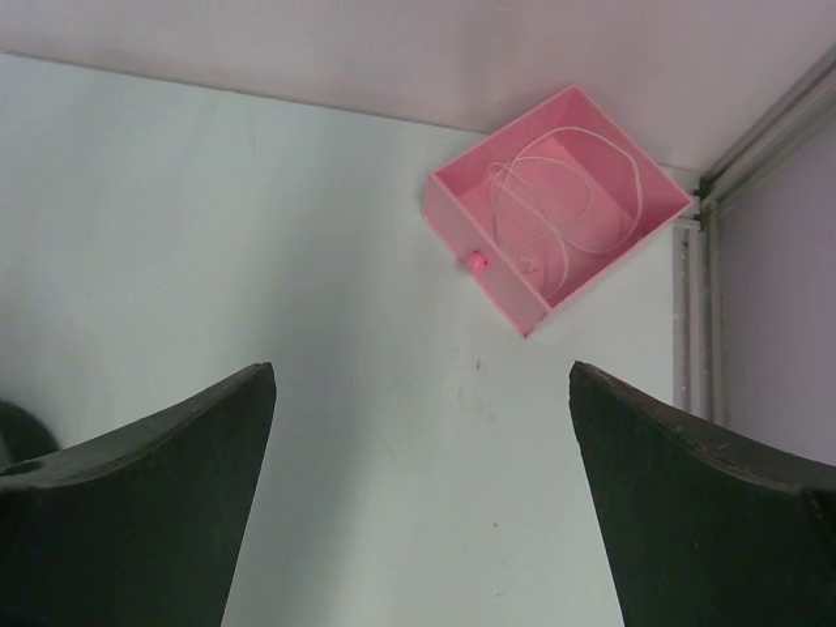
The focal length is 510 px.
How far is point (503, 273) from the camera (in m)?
0.408
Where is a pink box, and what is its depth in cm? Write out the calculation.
Position in the image: (555, 196)
Endpoints: (465, 265), (627, 137)
Apparent size = √((627 − 465)² + (265 − 137)²) = 206 px
Physical size ≈ 17.9 cm
Distance = focal length × physical size / apparent size = 510 × 17.9 / 206 = 44.3 cm
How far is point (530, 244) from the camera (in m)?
0.474
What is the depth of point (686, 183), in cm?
53.7
